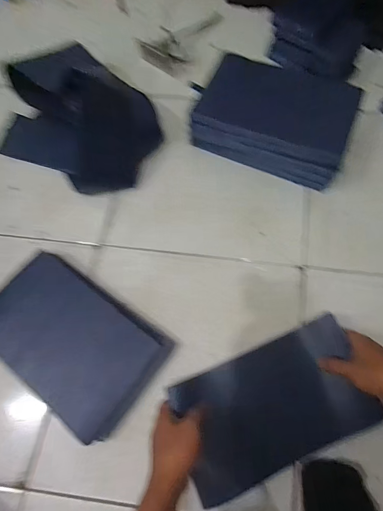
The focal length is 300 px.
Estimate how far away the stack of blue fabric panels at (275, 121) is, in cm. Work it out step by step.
Edges: (201, 93), (348, 141)
True size ≈ 32.4 cm
Size in the image = √((348 - 201)² + (141 - 93)²) = 155 px
Distance = focal length · true size / size in the image = 300 · 32.4 / 155 = 62.7 cm
